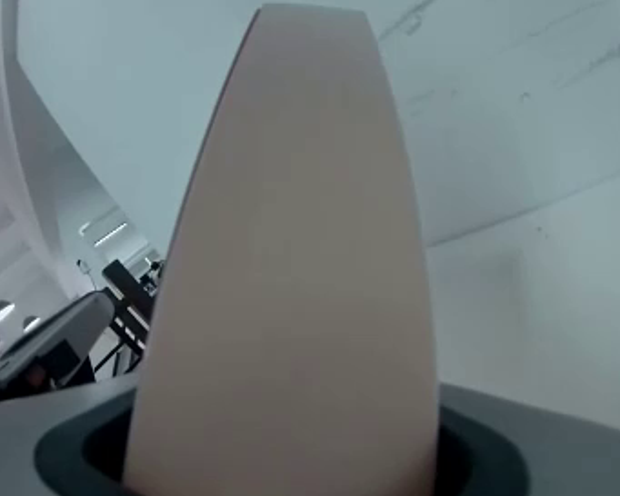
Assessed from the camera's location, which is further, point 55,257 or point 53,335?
point 55,257

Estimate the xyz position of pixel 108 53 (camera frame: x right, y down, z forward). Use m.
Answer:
(-0.458, -0.461, 0.450)

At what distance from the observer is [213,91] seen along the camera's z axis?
42.4cm

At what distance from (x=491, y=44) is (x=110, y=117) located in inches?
32.79

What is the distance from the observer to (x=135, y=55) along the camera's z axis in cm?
43.0

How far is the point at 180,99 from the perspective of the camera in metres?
0.461

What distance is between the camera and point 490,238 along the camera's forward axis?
1.202 feet

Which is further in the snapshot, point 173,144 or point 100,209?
point 100,209

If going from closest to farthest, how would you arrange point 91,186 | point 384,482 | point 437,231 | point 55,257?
point 384,482, point 437,231, point 55,257, point 91,186

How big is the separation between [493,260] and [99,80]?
3.047 feet

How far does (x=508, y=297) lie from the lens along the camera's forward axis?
0.317 metres

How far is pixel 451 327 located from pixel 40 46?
4.398 feet

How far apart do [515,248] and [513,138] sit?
0.455 ft

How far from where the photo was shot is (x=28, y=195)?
1.502 metres

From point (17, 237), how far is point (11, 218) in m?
0.681

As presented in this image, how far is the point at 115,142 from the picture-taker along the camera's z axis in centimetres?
64.0

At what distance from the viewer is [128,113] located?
54.5 cm

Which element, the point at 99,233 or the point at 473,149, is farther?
the point at 99,233

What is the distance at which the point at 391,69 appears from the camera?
0.305m

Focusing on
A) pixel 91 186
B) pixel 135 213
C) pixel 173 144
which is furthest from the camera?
pixel 91 186

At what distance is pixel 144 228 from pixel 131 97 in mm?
486

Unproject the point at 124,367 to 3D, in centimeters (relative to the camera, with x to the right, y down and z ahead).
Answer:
(-209.8, 143.1, 260.3)

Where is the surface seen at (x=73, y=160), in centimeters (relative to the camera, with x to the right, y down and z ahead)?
(-375.9, -140.9, 331.6)
